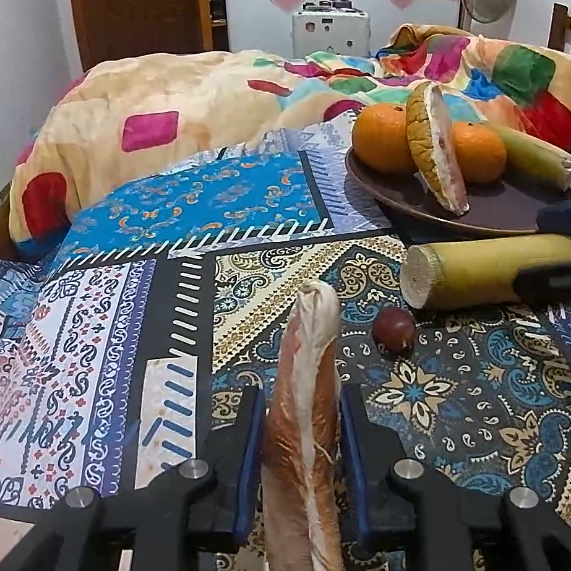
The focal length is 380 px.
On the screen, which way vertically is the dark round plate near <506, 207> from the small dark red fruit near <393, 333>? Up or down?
Up
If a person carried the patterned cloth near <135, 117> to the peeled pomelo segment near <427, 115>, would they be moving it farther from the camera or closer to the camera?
Closer
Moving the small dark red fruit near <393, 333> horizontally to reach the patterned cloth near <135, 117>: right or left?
Left
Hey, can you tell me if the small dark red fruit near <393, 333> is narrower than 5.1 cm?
Yes
